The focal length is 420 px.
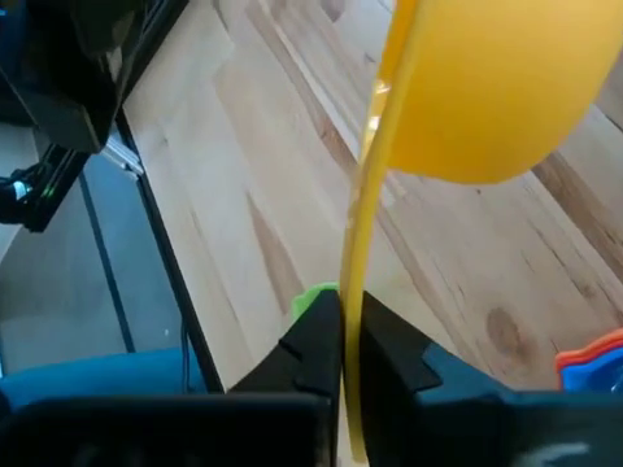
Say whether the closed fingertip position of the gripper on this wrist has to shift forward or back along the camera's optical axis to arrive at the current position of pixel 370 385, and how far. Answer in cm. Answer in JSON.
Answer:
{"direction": "back", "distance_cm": 3.0}

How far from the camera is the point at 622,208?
0.719 feet

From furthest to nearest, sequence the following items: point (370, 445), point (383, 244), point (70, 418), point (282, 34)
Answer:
point (282, 34)
point (383, 244)
point (370, 445)
point (70, 418)

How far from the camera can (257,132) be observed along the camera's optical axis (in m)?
0.384

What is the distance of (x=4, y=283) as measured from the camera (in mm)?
2820

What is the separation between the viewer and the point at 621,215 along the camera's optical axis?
219mm

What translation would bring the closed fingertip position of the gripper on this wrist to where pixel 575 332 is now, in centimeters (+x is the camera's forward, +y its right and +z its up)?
(12.0, 13.5, -3.5)

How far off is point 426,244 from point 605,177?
10.6 cm

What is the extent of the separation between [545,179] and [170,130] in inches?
14.89

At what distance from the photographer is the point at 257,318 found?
0.373 meters

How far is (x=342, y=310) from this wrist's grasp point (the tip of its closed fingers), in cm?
2.0

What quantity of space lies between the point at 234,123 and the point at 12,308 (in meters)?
3.048

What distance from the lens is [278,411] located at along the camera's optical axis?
3.4cm

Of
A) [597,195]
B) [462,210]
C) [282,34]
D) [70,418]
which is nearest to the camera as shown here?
[70,418]

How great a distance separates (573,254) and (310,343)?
0.703 ft

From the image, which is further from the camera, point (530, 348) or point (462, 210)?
point (462, 210)

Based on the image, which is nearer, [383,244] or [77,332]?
[383,244]

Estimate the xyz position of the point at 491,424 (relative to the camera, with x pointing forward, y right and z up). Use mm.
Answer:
(40, 17, -18)

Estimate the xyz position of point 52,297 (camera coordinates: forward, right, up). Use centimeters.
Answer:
(232.6, -145.7, -36.1)

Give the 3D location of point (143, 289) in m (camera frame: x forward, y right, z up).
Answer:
(1.757, -0.708, -0.238)

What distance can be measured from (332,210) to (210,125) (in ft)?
0.585

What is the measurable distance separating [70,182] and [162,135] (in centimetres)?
23.7

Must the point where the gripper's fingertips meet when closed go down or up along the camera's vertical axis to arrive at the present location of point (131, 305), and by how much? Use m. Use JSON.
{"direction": "down", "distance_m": 0.294}

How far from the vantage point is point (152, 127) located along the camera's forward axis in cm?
48.9

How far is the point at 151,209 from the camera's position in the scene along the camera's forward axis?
1.581 feet

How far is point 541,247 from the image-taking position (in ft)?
0.790

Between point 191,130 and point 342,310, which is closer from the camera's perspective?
point 342,310
